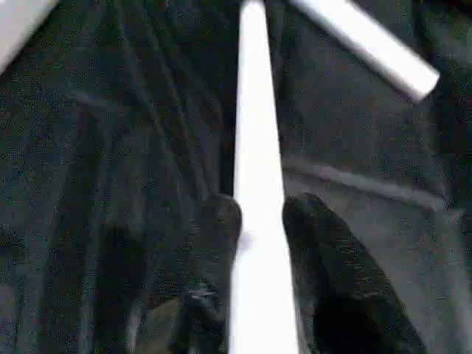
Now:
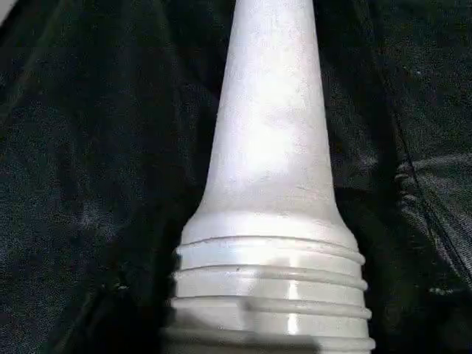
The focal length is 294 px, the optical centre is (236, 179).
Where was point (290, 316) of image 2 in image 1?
out of view
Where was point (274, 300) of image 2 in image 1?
out of view
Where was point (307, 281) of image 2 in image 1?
out of view
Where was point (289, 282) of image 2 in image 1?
out of view
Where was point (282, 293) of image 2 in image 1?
out of view
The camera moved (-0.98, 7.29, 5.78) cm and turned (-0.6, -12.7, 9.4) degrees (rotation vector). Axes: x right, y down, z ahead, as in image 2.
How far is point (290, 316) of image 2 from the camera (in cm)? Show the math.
Same point in image 1: out of view, so can't triangulate
Estimated depth ≈ 5.7 cm
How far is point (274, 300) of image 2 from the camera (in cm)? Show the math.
Same point in image 1: out of view, so can't triangulate
Estimated depth ≈ 5.8 cm
